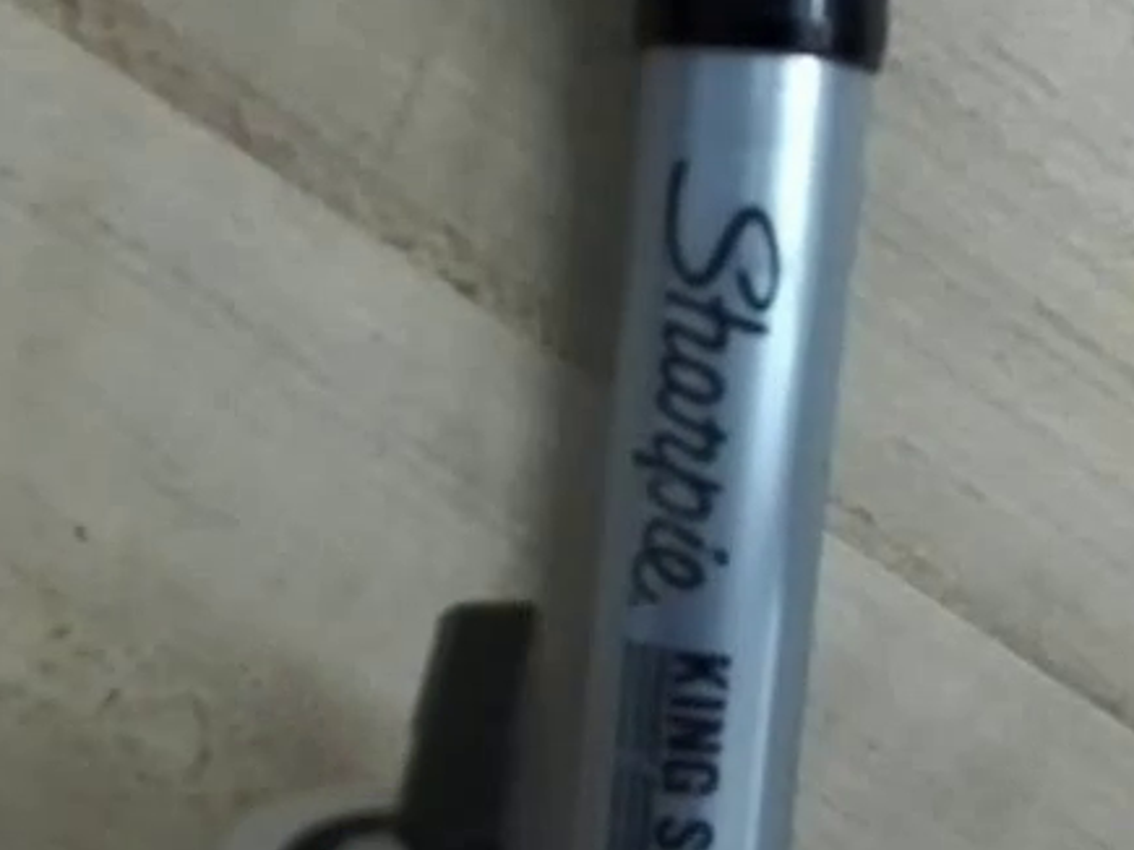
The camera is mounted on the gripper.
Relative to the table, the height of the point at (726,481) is 0.02m.
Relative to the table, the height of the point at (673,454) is 0.02m.
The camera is 0.18m above the table.
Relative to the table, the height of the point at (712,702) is 0.02m.
